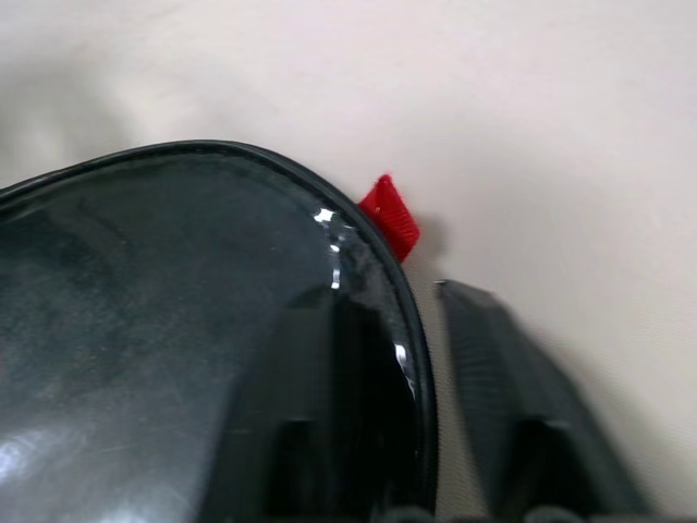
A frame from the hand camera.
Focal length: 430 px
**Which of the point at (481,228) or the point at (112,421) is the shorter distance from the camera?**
The point at (112,421).

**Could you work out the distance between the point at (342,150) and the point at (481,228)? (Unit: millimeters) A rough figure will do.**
About 54 millimetres.

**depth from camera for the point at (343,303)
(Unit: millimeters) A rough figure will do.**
About 93 millimetres.

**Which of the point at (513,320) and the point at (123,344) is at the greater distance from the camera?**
The point at (123,344).

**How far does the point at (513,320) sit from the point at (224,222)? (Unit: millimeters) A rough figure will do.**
About 79 millimetres.

